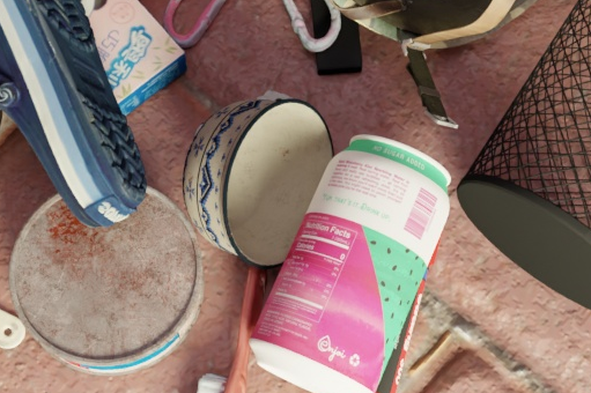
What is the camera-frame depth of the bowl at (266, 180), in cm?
72.6
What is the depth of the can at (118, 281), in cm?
73.1
